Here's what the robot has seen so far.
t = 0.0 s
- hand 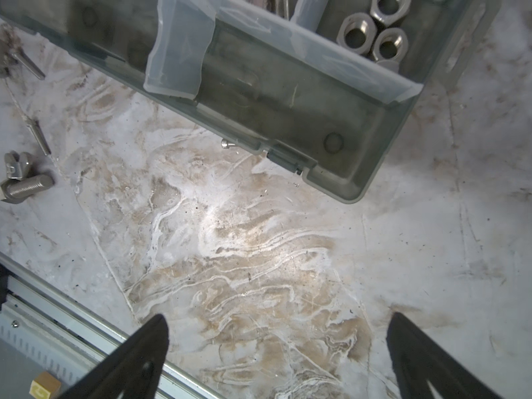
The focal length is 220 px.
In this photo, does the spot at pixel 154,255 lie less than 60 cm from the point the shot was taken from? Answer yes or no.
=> Yes
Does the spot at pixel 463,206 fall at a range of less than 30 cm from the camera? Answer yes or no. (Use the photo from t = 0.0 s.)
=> Yes
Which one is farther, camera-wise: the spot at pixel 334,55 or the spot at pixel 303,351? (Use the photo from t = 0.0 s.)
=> The spot at pixel 303,351
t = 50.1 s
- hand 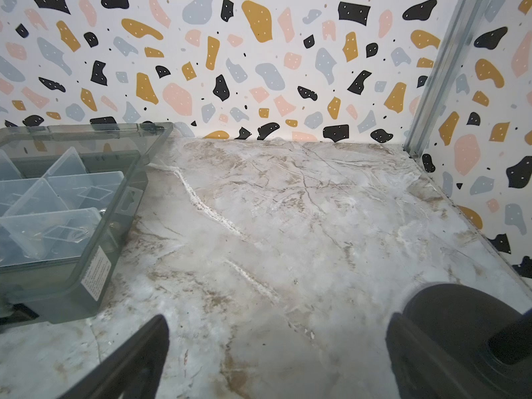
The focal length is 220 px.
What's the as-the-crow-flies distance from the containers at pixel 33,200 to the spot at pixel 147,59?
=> 31.5 cm
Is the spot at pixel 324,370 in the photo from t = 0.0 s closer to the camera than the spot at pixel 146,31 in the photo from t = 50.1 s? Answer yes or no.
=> Yes
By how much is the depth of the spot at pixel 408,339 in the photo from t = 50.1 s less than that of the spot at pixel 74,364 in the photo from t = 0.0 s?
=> 24.1 cm
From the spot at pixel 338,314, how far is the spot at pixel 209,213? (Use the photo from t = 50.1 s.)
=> 18.6 cm
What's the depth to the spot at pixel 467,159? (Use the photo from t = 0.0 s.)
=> 15.5 cm
